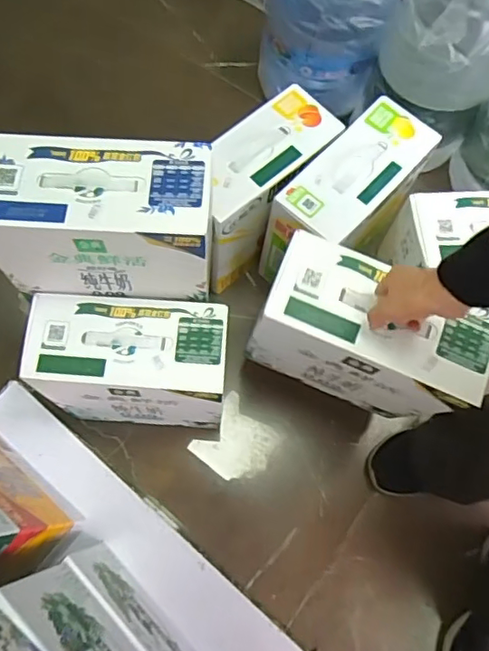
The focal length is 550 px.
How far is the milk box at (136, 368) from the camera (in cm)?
86.9
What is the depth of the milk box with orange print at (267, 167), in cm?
97.3
